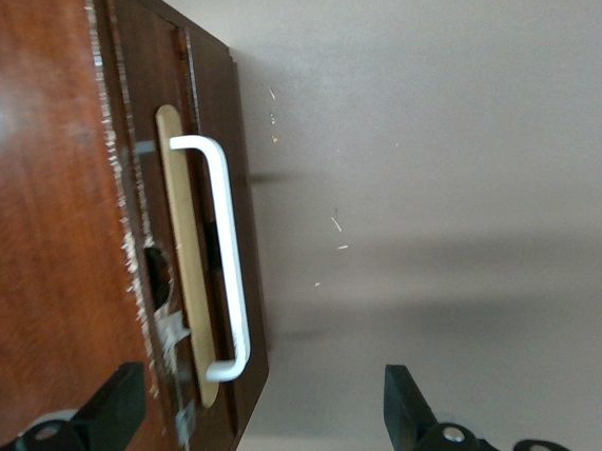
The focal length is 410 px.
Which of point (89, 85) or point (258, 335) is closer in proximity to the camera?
point (89, 85)

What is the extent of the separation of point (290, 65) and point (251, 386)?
0.30m

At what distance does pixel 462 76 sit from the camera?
1.195ft

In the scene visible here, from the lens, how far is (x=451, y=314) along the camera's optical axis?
40.7 centimetres

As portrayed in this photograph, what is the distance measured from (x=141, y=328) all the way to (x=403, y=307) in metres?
0.27

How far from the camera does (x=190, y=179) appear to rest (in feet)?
0.89

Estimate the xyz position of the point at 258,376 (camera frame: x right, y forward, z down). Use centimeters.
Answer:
(-4.2, 40.4, 14.9)

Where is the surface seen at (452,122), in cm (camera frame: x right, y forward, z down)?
(13.8, 37.3, -9.4)

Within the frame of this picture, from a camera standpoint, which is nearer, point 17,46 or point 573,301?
point 17,46

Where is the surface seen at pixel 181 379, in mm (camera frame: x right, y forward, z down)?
(-73, 249, 95)

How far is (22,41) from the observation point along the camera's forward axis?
0.20m

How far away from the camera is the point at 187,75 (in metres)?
0.28

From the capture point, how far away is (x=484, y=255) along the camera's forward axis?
39.1 cm

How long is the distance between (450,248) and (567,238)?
0.337 feet

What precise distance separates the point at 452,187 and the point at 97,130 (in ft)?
1.00

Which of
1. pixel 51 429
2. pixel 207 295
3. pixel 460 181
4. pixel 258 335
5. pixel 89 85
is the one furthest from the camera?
pixel 258 335

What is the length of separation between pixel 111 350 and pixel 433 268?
295 millimetres

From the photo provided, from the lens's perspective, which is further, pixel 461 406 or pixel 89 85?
pixel 461 406

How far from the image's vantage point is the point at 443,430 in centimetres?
10.7

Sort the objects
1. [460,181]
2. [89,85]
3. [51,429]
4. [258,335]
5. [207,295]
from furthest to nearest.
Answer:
[258,335] > [460,181] > [207,295] > [89,85] > [51,429]

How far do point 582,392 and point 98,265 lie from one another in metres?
0.45

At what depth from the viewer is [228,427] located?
1.034ft

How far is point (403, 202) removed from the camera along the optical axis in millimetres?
393
